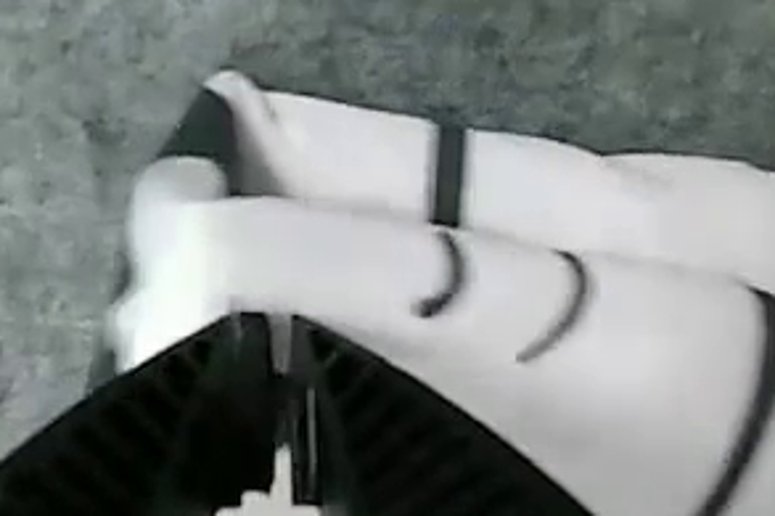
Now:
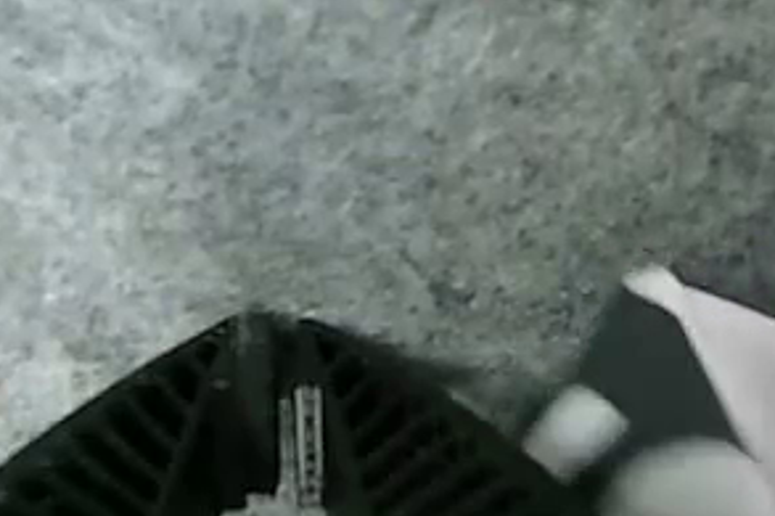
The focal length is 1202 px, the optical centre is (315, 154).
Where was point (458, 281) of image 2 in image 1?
[108, 122]
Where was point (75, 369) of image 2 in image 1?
out of view
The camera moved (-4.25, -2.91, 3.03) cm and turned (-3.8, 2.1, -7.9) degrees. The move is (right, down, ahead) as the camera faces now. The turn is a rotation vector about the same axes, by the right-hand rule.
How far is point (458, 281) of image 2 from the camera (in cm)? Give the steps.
Same point in image 1: (108, 122)
Lens distortion: small
Corrected for the turn = (108, 122) rotated by (3.8, -2.1, 7.9) degrees = (73, 10)
Disparity in x = 73 - 458 = -385 px
Pixels from centre = 73 - 315 = -242 px
Depth = (focal length * move right - pixels from centre * move ahead) / disparity = (1202 * (-4.25) - (-242) * 3.03) / (-385) = (-5108.5 - (-733.26)) / (-385) = -4375.24 / (-385) = 11.4 cm
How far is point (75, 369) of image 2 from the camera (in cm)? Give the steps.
Same point in image 1: out of view, so can't triangulate
Estimated depth ≈ 11.5 cm
